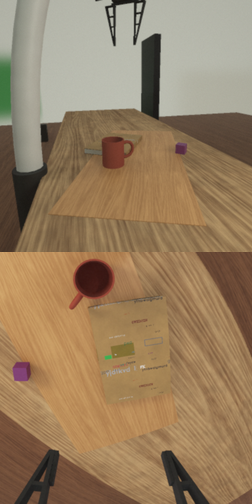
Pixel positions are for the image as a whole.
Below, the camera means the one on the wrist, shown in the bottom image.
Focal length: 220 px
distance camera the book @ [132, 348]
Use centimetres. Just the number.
46.5
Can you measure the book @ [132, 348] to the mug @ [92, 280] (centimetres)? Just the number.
16.1
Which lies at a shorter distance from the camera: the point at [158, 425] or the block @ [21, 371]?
block @ [21, 371]
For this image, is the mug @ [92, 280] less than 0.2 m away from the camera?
no
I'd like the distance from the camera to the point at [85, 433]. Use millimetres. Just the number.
582
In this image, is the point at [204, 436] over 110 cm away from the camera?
no
